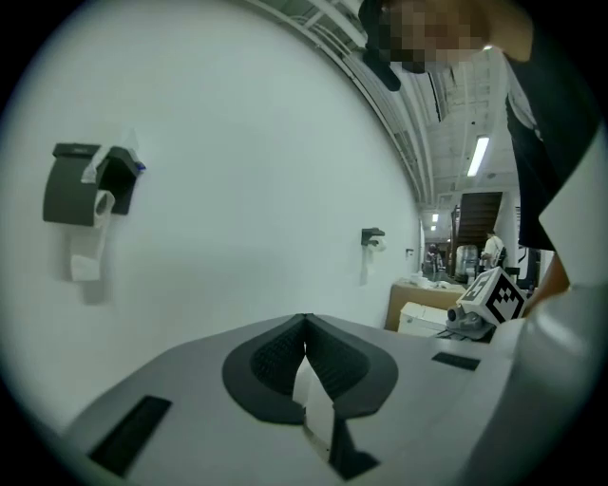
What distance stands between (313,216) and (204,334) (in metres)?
0.508

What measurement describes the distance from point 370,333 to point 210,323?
38.2 centimetres

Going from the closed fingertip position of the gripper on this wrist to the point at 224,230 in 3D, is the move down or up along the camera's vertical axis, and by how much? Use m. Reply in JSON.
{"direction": "up", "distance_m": 0.084}

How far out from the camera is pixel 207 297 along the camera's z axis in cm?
29.9

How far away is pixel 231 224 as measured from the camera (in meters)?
0.343

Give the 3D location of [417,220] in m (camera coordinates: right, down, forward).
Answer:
(3.248, -0.619, 3.402)

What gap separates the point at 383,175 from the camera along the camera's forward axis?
1199 millimetres

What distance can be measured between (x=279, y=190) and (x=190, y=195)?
0.841 feet

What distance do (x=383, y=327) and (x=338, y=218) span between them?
4.657 feet

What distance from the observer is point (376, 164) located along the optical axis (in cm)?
108.2

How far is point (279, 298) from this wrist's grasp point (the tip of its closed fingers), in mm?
365

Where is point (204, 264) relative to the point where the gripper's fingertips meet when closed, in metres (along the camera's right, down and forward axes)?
(-0.235, -0.002, 0.189)

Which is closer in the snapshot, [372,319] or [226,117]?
[226,117]

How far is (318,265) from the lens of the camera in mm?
567

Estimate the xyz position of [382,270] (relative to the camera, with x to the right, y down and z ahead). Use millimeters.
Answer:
(681, 234, 1120)

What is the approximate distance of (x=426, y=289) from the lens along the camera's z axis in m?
1.127

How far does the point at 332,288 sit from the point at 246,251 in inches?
17.11

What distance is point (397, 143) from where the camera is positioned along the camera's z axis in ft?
4.910

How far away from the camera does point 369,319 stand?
38.58 inches

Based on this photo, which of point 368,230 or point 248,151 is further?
point 368,230

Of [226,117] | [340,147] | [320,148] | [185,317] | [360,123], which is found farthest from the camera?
[360,123]

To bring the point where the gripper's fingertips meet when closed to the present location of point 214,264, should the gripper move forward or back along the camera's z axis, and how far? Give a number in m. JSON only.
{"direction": "forward", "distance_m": 0.204}

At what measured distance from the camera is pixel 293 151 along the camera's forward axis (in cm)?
47.6

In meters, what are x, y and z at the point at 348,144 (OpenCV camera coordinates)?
(0.281, -0.598, 0.757)

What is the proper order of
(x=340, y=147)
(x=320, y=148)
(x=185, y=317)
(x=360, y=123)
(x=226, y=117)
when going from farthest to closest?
(x=360, y=123) > (x=340, y=147) > (x=320, y=148) > (x=226, y=117) > (x=185, y=317)

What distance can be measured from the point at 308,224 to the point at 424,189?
3.598 metres
